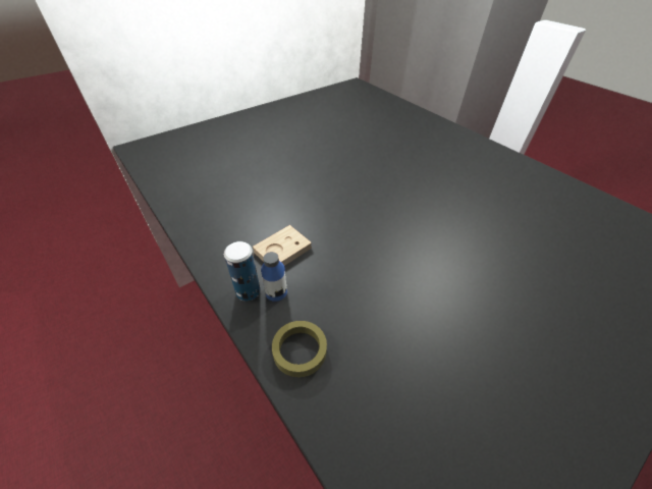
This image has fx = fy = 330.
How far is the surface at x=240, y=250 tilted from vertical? 90°
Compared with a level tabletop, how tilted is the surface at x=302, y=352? 0°
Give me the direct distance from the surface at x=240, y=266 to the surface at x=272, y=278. 0.07 m
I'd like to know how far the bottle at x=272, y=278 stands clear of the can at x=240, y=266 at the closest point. 0.01 m
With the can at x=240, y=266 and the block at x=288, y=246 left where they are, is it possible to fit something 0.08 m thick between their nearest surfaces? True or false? false
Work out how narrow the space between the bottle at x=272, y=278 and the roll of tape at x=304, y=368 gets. 0.07 m
